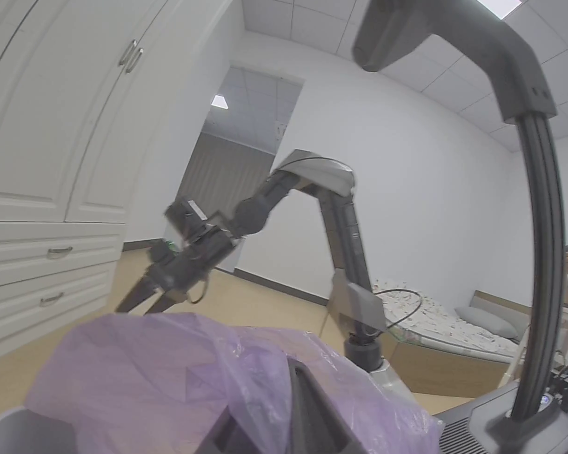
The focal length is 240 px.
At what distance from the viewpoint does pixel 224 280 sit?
2.363m

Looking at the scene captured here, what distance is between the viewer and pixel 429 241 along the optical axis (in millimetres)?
2656

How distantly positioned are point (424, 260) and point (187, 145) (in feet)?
10.095

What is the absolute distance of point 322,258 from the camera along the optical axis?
2.605 metres

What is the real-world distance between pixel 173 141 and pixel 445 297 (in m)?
3.642

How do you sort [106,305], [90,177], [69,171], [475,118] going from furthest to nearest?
[475,118], [106,305], [90,177], [69,171]

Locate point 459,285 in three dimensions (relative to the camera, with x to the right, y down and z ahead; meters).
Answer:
(2.316, 0.745, 2.686)

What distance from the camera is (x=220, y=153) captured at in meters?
4.854

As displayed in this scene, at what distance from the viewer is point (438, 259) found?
8.745 ft

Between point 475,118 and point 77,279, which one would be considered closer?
point 77,279

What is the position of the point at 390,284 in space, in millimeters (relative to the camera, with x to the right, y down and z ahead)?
(1173, 625, 2477)

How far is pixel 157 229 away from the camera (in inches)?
98.66

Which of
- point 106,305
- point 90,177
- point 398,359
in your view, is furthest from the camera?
point 398,359

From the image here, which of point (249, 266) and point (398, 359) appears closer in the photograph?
point (398, 359)

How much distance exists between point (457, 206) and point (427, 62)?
1.746m

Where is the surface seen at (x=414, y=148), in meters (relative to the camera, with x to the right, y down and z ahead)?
(1.558, -0.959, 2.622)

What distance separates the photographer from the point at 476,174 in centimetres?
265.5

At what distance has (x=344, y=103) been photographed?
2.595 meters

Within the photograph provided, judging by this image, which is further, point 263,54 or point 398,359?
point 263,54

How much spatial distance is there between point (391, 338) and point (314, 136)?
2.163 m

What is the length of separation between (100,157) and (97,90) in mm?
237

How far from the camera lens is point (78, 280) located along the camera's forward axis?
75.3 cm

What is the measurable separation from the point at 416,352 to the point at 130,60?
190.5 centimetres
